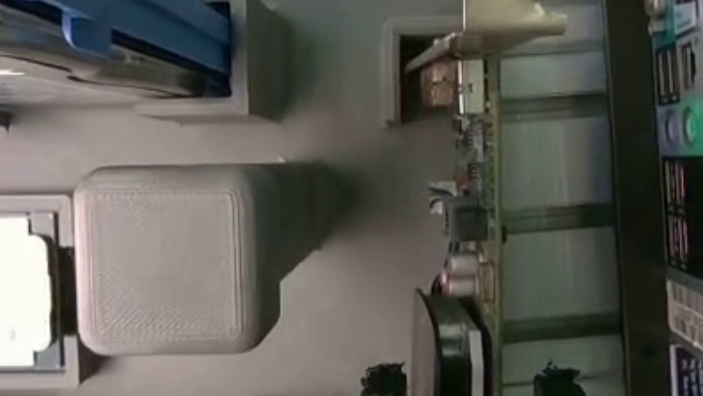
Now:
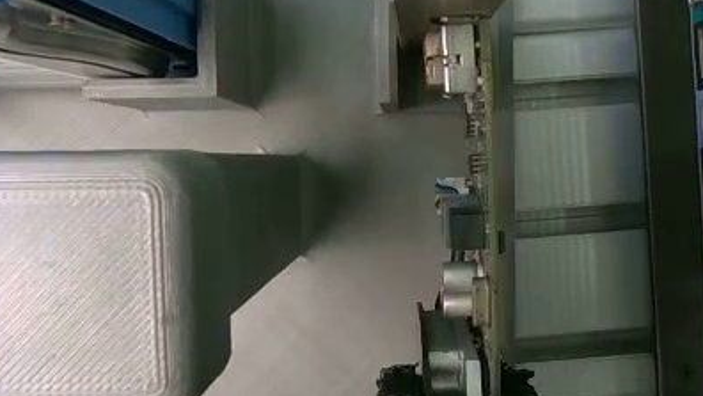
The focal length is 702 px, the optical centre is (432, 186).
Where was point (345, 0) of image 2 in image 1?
[354, 28]
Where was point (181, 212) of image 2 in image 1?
[252, 210]
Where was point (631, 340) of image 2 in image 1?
[602, 322]
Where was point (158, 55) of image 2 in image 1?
[197, 78]
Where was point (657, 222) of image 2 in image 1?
[624, 220]
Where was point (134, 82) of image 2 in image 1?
[178, 102]
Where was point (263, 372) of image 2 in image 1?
[282, 350]
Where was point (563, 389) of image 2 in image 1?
[544, 366]
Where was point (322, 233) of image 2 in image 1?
[333, 229]
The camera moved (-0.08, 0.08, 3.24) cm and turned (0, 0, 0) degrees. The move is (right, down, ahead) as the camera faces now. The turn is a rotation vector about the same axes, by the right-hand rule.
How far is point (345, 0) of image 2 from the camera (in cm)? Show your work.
In image 1: (354, 28)
Lens distortion: small
Without the rotation = (354, 28) rotated by (0, 0, 0) degrees = (354, 28)
Shift in y = 28 - 0 = 28 px
Pixels from centre = 28 - 186 = -158 px
Depth = (focal length × move down - pixels from centre × move ahead) / shift = (702 × 0.08 - (-158) × 3.24) / 28 = (56.16 - (-511.92)) / 28 = 568.08 / 28 = 20.3 cm
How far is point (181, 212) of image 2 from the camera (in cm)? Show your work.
In image 1: (252, 210)
Lens distortion: small
Without the rotation = (252, 210) rotated by (0, 0, 0) degrees = (252, 210)
Shift in x = 252 - 181 = 71 px
Pixels from centre = 252 - 432 = -180 px
Depth = (focal length × move right - pixels from centre × move ahead) / shift = (702 × (-0.08) - (-180) × 3.24) / 71 = (-56.16 - (-583.2)) / 71 = 527.04 / 71 = 7.4 cm
